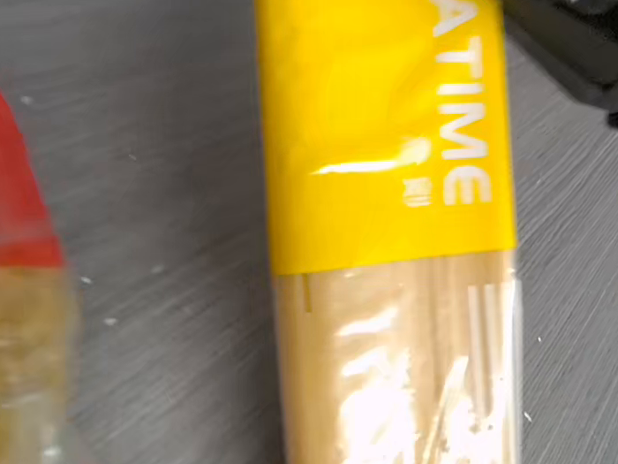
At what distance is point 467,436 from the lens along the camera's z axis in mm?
189

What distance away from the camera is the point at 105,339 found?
20.6 cm

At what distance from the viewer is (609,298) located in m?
0.372

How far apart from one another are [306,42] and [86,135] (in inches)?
3.38

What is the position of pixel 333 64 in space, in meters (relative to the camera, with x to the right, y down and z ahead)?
(0.009, -0.047, 0.180)

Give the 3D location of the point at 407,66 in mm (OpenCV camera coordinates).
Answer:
(32, -49, 185)

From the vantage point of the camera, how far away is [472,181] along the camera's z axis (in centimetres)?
18.8

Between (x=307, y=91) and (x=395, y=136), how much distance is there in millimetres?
29

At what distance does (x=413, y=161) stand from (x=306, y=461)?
0.295 feet

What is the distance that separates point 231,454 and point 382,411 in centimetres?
5.9

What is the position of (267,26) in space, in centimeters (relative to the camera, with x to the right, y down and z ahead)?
(-1.0, -5.8, 18.5)

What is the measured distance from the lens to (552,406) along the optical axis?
30.8 cm

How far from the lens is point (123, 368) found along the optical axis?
0.206m

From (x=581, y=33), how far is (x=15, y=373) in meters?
0.174

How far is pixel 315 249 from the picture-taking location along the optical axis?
18.0cm

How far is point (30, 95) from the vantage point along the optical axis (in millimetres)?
218

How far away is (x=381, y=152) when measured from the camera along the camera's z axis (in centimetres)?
18.2
